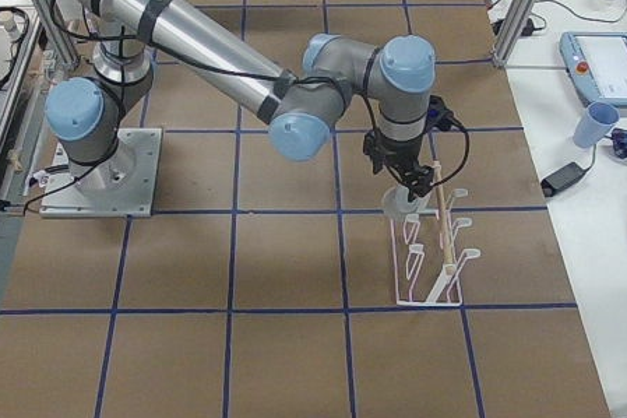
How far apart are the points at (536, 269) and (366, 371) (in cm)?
43.5
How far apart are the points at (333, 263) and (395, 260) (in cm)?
13.5
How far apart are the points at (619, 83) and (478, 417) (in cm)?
106.7
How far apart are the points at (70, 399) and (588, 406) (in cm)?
97.0
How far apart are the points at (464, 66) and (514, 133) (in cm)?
25.0
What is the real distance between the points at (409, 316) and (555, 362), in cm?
28.6
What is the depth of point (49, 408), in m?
0.966
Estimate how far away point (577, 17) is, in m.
1.623
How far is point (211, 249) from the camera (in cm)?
113.0
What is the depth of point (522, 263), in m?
1.107
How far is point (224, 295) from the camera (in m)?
1.079
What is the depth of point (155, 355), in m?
1.015
